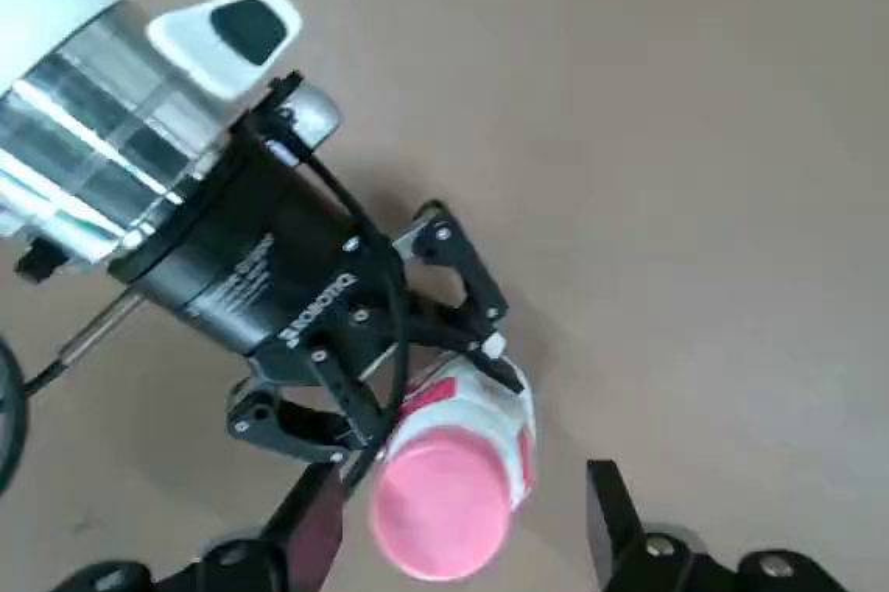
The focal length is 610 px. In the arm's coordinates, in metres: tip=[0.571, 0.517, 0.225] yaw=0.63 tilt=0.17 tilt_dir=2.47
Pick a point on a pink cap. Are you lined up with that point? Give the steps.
Pink cap: pixel (444, 502)
Going straight down, the gripper lands at: (467, 478)
Gap right in the picture ≈ -0.005 m
Gap up in the picture ≈ -0.004 m
Picture right, in the arm's axes = (cos(yaw), sin(yaw)) = (cos(0.63), sin(0.63)) = (0.808, 0.589)
Picture up, in the arm's axes = (-sin(yaw), cos(yaw)) = (-0.589, 0.808)
Move = gap right × picture right + gap up × picture up = -0.005 × (0.808, 0.589) + (-0.004) × (-0.589, 0.808) = (-0.002, -0.006) m
Goal = tip + move = (0.571, 0.517) + (-0.002, -0.006) = (0.569, 0.511) m
Length of the move = √((-0.002)² + (-0.006)²) = 0.006 m
Lined up (within 0.02 m)? 0.006 < 0.02, so yes
